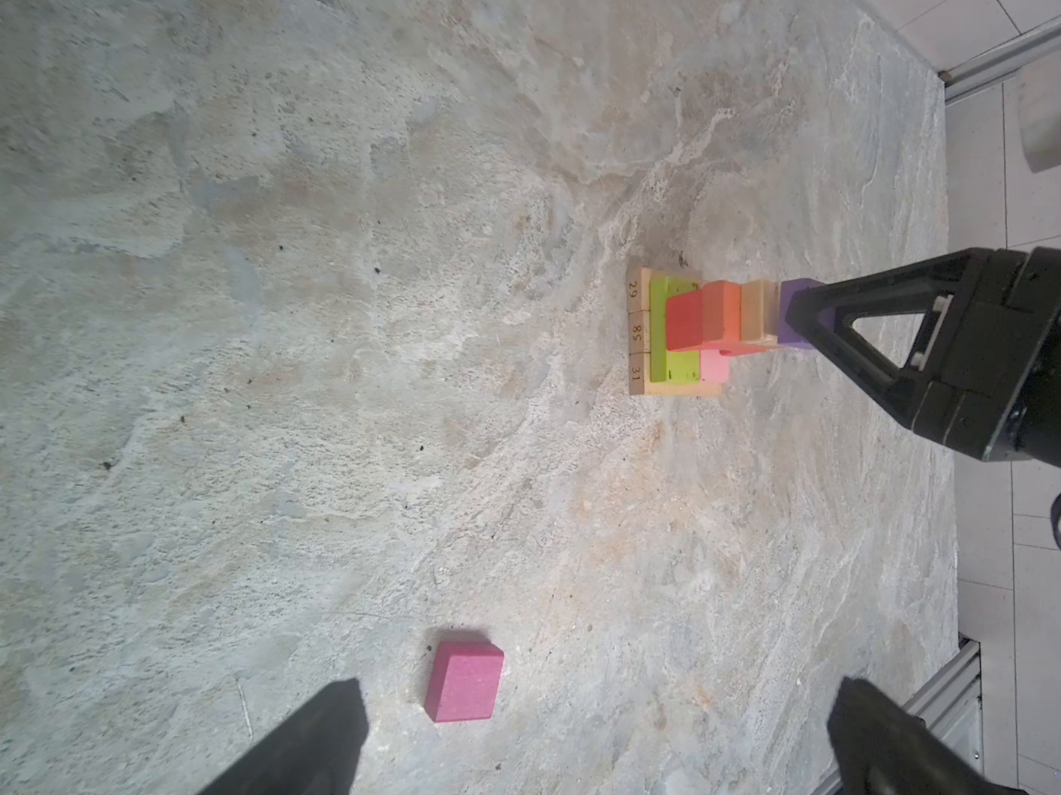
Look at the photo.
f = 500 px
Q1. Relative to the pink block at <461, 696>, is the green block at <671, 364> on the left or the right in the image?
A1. right

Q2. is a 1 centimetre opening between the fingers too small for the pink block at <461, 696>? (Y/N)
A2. Y

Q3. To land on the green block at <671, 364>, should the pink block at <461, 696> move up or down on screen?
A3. up

